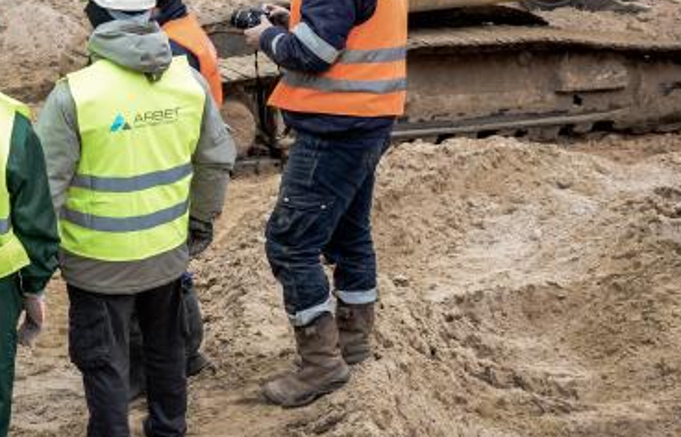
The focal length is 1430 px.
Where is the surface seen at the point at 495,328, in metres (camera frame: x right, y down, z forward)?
(0.78, 0.56, 7.34)

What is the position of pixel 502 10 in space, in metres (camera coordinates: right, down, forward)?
(1.35, -1.74, 11.94)

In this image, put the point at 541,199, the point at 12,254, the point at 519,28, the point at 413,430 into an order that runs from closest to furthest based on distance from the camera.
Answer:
the point at 12,254
the point at 413,430
the point at 541,199
the point at 519,28

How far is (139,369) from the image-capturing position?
6.20m

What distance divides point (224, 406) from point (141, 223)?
131 cm

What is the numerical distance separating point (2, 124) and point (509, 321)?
3.63 m

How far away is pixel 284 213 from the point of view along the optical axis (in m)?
5.76

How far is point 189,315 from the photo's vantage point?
636 centimetres

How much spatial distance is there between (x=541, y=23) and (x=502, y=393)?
20.4 ft

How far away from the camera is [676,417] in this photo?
6229 millimetres

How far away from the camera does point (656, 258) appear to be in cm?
789

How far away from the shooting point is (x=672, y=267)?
7.77 metres

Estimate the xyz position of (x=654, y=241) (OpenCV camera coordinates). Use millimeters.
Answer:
(1736, 125, 8053)

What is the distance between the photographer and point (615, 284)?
304 inches

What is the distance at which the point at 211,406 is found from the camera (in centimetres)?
612

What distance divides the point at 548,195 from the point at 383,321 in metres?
3.23

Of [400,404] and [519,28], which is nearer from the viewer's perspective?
[400,404]

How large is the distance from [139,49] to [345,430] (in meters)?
1.62

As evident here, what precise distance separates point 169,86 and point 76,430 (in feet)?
5.62

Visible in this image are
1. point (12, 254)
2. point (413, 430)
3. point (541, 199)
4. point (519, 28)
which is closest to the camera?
point (12, 254)

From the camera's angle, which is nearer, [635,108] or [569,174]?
[569,174]

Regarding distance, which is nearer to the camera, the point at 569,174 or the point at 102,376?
the point at 102,376

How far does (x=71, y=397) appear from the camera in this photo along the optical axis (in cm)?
640
